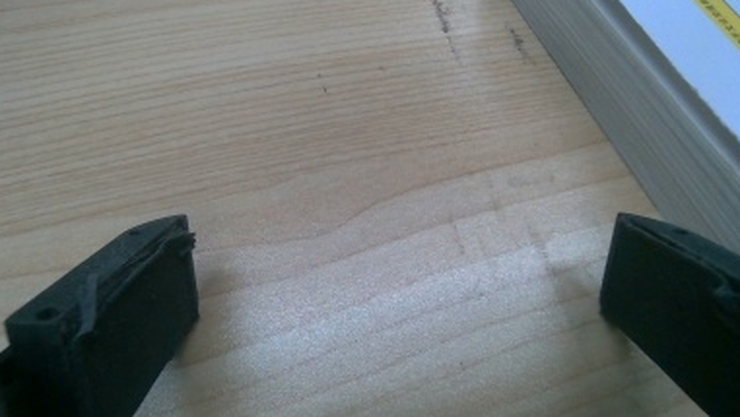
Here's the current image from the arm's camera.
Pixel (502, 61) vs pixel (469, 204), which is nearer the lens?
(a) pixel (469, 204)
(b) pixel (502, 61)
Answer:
a
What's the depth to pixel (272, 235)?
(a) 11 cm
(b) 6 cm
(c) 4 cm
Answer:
a
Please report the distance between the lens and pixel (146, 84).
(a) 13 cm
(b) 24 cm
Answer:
a
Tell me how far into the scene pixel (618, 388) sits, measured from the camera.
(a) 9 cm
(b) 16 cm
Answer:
a
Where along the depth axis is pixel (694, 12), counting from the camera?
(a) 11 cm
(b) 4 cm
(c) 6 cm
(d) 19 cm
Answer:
a
